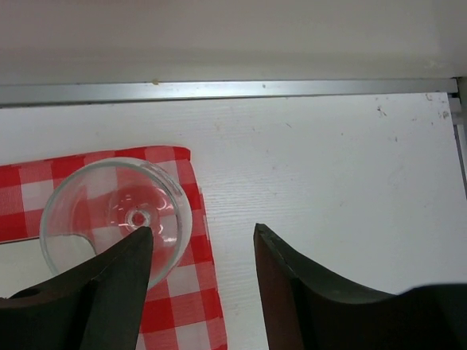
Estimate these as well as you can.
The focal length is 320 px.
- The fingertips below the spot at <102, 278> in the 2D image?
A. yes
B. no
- B. no
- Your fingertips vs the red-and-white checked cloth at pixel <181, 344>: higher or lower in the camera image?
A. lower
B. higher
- B. higher
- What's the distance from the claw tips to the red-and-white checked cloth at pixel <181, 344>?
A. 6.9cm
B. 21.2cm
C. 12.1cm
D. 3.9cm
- B. 21.2cm
